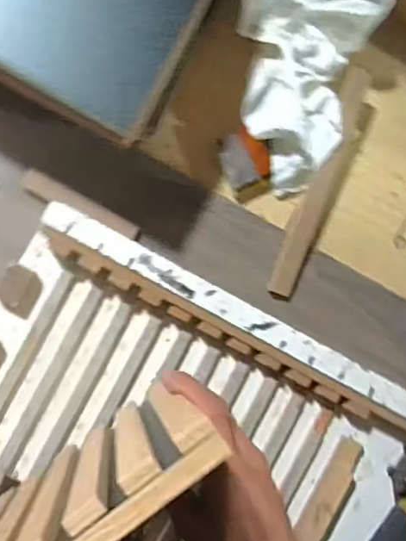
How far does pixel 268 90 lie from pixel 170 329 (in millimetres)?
248

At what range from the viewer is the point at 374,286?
58.2cm

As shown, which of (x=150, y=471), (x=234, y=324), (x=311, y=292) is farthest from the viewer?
(x=311, y=292)

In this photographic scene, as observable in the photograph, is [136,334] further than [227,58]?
No

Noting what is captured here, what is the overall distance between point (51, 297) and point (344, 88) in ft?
1.152

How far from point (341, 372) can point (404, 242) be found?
164 mm

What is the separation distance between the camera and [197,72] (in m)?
0.593

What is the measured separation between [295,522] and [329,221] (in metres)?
0.301

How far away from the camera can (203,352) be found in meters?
0.534

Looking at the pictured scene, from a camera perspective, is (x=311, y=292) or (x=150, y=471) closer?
(x=150, y=471)

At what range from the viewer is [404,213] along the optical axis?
23.44 inches

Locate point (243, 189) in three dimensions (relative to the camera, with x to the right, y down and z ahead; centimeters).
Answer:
(3.9, -8.1, 56.7)

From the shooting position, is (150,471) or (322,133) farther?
(322,133)

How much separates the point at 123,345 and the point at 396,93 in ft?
1.249

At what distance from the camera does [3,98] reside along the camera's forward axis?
51.7 centimetres

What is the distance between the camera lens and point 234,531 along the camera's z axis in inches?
12.95

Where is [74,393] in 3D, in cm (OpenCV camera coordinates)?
(-12.5, 11.9, 51.1)

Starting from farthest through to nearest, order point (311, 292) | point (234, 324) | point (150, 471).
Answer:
point (311, 292) > point (234, 324) > point (150, 471)

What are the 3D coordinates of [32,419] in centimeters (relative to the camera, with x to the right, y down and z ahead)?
(-16.5, 14.4, 50.4)

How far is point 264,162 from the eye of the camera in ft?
1.799

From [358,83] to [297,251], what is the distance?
0.172 m

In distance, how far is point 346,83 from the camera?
0.561m

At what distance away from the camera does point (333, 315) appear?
57.4 centimetres
